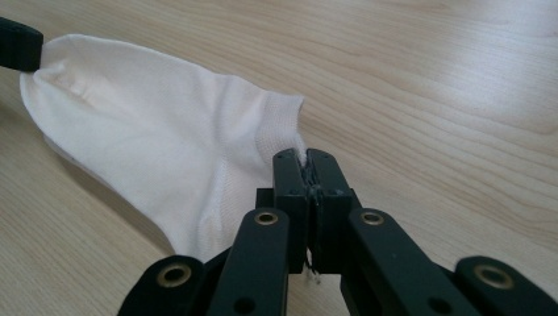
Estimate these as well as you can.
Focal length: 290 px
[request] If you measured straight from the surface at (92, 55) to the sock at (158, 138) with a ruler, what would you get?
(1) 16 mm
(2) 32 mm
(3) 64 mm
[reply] 3
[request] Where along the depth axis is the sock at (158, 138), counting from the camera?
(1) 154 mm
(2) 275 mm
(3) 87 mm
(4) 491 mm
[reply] 1
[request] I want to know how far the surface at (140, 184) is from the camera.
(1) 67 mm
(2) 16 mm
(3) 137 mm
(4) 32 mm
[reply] 3
